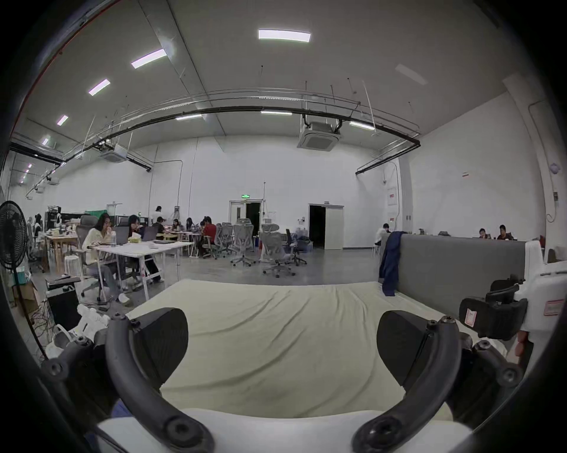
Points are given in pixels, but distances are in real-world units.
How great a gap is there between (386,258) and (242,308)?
4.210 feet

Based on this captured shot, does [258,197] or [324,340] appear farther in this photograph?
[258,197]

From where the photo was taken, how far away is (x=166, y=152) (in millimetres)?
6866

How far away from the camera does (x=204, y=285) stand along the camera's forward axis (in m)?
1.341

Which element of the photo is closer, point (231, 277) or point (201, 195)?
point (231, 277)

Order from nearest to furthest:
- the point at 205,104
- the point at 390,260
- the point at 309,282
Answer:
1. the point at 390,260
2. the point at 309,282
3. the point at 205,104

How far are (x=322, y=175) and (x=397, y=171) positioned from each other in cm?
380.4

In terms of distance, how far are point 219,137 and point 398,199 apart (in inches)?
343.07

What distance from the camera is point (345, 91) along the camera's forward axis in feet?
12.788

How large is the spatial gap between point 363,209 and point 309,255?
3982mm

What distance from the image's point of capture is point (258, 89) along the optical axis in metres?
4.010

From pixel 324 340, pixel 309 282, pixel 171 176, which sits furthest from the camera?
pixel 171 176

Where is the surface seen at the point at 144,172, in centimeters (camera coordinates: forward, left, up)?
(675.1, 749.2, 300.0)

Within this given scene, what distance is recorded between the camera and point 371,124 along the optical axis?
3.456 metres

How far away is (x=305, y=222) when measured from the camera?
7.545 metres

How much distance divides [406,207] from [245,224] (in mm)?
7178

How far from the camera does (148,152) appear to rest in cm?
674.7

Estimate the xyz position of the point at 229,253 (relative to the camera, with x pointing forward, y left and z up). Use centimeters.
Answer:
(571.7, 192.9, -92.4)

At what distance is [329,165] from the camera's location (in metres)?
7.584

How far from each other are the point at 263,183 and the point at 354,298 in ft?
22.474

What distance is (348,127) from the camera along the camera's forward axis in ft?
19.824

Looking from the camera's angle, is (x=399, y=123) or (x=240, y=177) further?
(x=240, y=177)

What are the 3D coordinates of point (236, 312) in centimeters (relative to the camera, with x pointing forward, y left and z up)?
(93.3, 29.4, -52.8)
